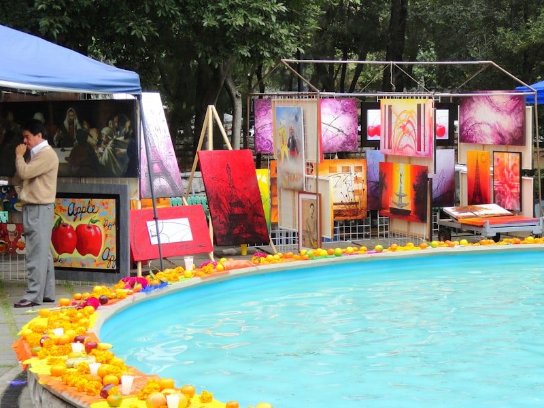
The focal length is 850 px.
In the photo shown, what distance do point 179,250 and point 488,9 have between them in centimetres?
929

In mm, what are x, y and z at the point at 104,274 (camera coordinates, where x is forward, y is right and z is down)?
(9588, -1876, 788)

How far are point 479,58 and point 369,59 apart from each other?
1863 cm

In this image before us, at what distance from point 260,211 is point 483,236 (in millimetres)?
3573

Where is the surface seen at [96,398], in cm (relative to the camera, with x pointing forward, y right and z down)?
(460, -94, 104)

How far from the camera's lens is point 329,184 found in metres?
10.9

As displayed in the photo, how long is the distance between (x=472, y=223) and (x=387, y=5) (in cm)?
1350

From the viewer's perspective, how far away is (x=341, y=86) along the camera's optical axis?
83.8 feet

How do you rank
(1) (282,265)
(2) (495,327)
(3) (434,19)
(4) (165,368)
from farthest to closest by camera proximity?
(3) (434,19) → (1) (282,265) → (2) (495,327) → (4) (165,368)

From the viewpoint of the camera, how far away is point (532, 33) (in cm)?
1493

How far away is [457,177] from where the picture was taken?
13517 mm

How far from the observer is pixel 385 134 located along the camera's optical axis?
480 inches

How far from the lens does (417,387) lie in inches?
239

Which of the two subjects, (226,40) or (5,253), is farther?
(226,40)

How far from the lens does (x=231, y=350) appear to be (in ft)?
23.2

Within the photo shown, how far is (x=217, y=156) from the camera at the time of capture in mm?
10896

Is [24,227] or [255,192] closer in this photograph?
[24,227]

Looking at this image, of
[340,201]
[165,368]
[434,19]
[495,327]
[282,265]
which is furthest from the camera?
[434,19]

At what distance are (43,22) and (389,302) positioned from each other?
23.7 ft

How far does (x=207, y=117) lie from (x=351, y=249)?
2.50 m

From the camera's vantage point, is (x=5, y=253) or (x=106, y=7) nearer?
(x=5, y=253)

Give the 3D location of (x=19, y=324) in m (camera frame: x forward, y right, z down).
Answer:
(7.70, -2.26, 1.08)

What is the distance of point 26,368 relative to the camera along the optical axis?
5690mm
